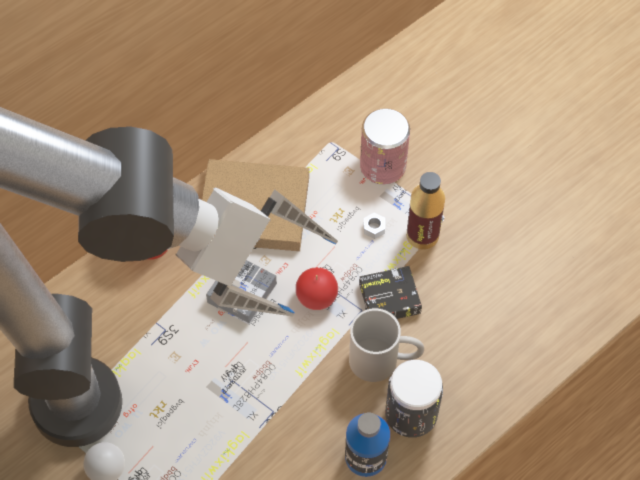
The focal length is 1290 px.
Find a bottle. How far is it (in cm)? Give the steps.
Position in the image: (425, 212)
Edges: (409, 208), (442, 212)
Size in pixels = √((442 - 409)² + (212 - 208)²) = 33 px
Physical size ≈ 5.0 cm
Distance from the camera = focal length × physical size / size in pixels = 1290 × 5.0 / 33 = 195.5 cm
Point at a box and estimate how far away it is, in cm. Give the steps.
Position in the image: (391, 292)
Edges: (364, 300), (416, 289)
Size in pixels = √((416 - 364)² + (300 - 289)²) = 53 px
Physical size ≈ 7.9 cm
Distance from the camera = focal length × physical size / size in pixels = 1290 × 7.9 / 53 = 192.3 cm
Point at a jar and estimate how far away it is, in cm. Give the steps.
Position in the image: (413, 398)
Edges: (387, 393), (440, 404)
Size in pixels = √((440 - 387)² + (404 - 393)²) = 54 px
Physical size ≈ 7.3 cm
Distance from the camera = focal length × physical size / size in pixels = 1290 × 7.3 / 54 = 174.4 cm
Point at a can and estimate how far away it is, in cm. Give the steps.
Position in the image: (384, 146)
Edges: (380, 183), (388, 109)
Size in pixels = √((388 - 380)² + (183 - 109)²) = 74 px
Physical size ≈ 12.1 cm
Distance from the camera = focal length × physical size / size in pixels = 1290 × 12.1 / 74 = 210.9 cm
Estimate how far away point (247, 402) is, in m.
1.855
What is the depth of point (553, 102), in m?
2.120
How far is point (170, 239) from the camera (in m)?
1.341
